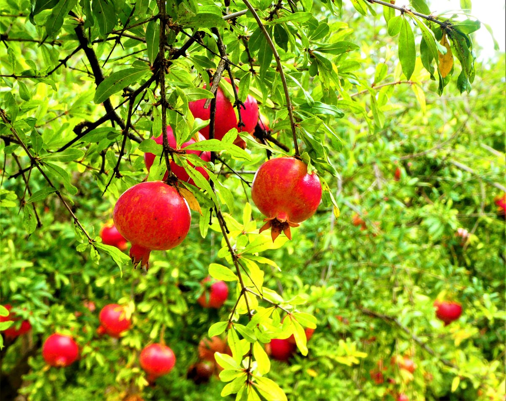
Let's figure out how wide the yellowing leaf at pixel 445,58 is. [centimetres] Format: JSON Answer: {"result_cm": 1.7}
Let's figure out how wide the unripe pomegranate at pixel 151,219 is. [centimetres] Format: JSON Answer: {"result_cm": 8.0}
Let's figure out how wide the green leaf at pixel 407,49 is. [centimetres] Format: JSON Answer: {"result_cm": 1.8}
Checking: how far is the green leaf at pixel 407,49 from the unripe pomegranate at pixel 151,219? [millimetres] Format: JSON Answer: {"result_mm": 334}
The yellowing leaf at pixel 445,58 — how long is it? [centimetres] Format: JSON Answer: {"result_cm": 4.9}
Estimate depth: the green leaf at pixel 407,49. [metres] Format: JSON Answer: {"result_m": 0.702}
